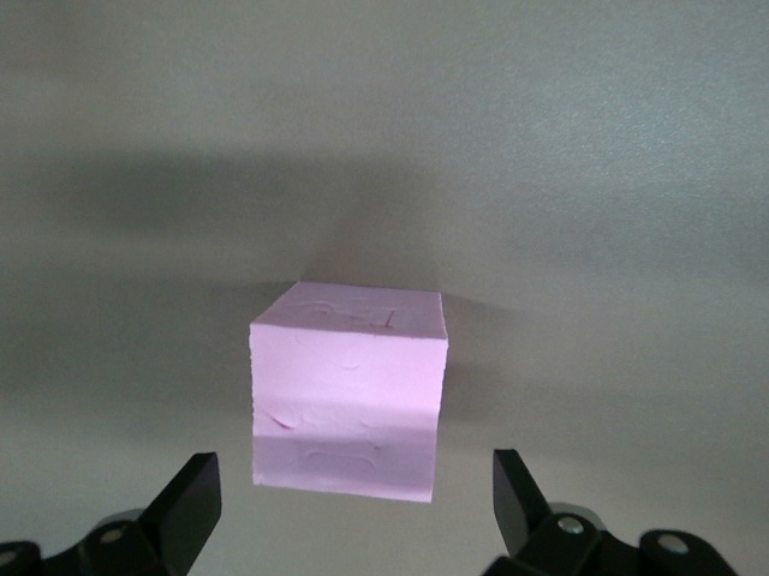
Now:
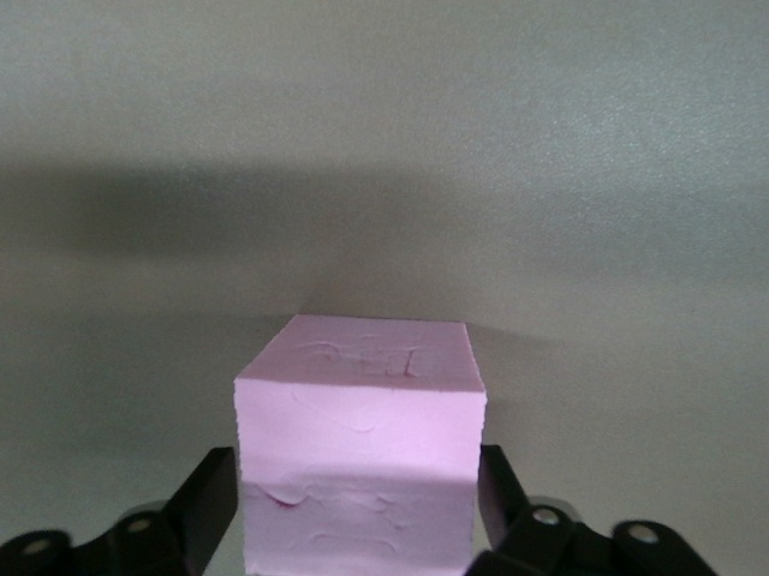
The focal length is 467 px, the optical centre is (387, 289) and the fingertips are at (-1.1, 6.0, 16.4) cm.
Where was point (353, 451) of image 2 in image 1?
[342, 384]
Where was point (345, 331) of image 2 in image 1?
[339, 295]
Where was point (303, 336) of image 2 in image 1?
[304, 297]
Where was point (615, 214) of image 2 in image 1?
[569, 204]
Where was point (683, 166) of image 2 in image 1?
[626, 165]
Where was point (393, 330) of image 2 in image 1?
[379, 296]
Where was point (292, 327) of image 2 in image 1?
[295, 290]
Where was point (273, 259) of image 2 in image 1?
[280, 234]
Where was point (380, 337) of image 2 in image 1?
[368, 300]
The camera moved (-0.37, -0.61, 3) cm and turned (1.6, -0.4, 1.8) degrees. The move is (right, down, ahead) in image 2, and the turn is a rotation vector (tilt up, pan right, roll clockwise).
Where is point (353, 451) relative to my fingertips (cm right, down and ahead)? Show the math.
Same point in image 1: (342, 384)
Lens distortion: small
With the camera's turn undone = (342, 384) rotated by (-1.6, 0.4, -1.8) degrees = (348, 399)
Disparity in y = 399 - 451 = -52 px
Pixels from centre = 399 - 289 = 110 px
Depth = (focal length × move down - pixels from centre × move ahead) / disparity = (467 × (-0.61) - 110 × 3) / (-52) = (-284.87 - 330) / (-52) = -614.87 / (-52) = 11.8 cm
Right of the camera = (x - centre x) × depth / focal length = (353 - 387) × 11.8 / 467 = -0.9 cm
Down from the camera = (y - centre y) × depth / focal length = (451 - 289) × 11.8 / 467 = 4.1 cm
Offset = (right, down, depth) - fingertips = (-0.9, 4.1, 11.8) - (-1.1, 6.0, 16.4) = (0.2, -1.9, -4.6) cm
Is that point where the fingertips would close? no
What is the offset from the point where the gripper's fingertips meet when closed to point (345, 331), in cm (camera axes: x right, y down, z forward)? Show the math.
Same point in image 1: (339, 295)
Lens distortion: small
With the camera's turn undone = (339, 295) rotated by (-1.6, 0.4, -1.8) degrees = (343, 309)
Disparity in y = 309 - 331 = -22 px
Pixels from centre = 309 - 289 = 20 px
Depth = (focal length × move down - pixels from centre × move ahead) / disparity = (467 × (-0.61) - 20 × 3) / (-22) = (-284.87 - 60) / (-22) = -344.87 / (-22) = 15.7 cm
Right of the camera = (x - centre x) × depth / focal length = (345 - 387) × 15.7 / 467 = -1.4 cm
Down from the camera = (y - centre y) × depth / focal length = (331 - 289) × 15.7 / 467 = 1.4 cm
Offset = (right, down, depth) - fingertips = (-1.4, 1.4, 15.7) - (-1.1, 6.0, 16.4) = (-0.3, -4.6, -0.7) cm
Is that point where the fingertips would close? no
